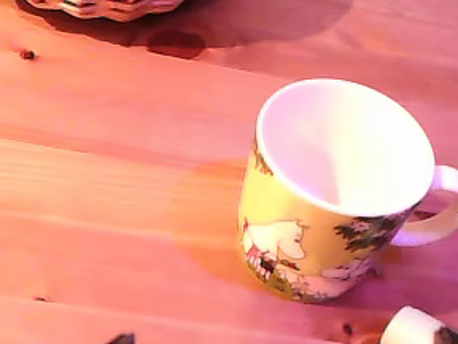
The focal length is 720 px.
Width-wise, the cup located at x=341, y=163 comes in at 9.7 cm.
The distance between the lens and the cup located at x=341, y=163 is 37.2 cm.
